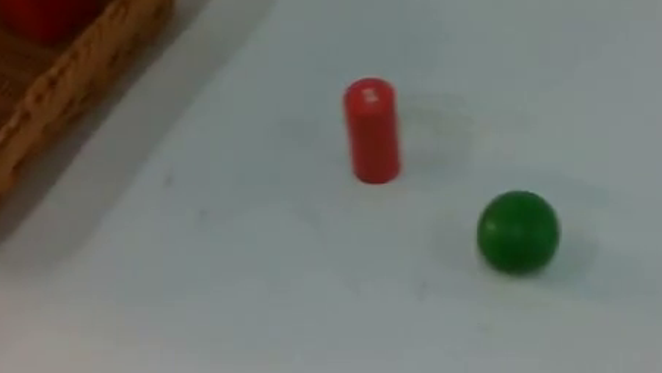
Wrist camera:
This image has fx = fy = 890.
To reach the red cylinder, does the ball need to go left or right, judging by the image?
left
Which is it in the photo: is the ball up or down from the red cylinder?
down
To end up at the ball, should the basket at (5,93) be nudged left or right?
right
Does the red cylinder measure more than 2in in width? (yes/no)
No.
